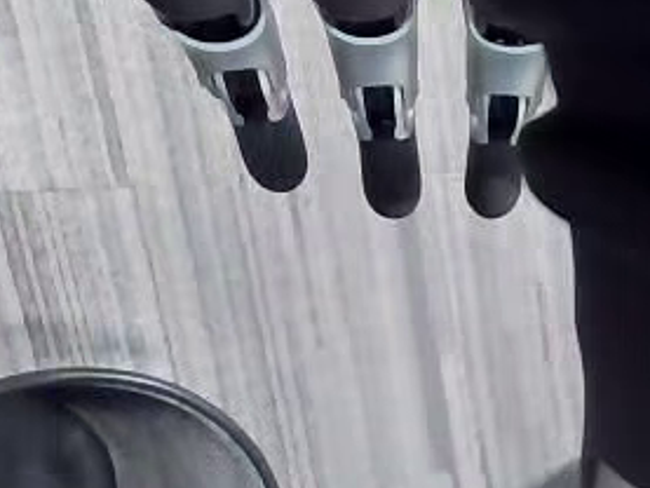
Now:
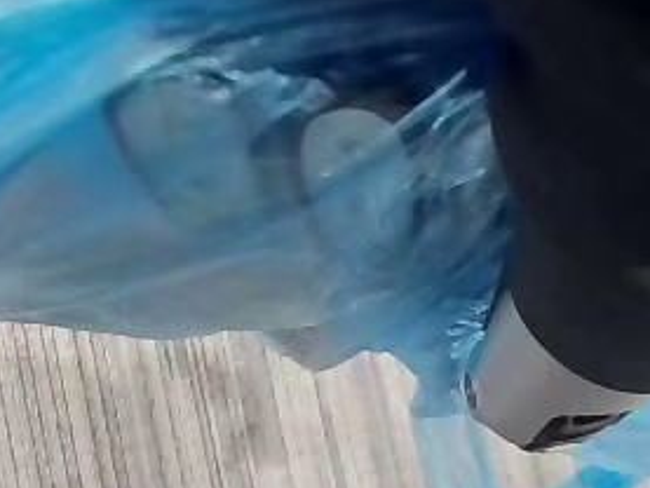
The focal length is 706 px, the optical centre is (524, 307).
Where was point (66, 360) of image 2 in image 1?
out of view
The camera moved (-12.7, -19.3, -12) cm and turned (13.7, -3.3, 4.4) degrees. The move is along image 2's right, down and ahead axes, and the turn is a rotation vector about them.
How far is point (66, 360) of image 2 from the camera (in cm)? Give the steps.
Match in image 1: out of view, so can't triangulate
Depth ≈ 56.4 cm
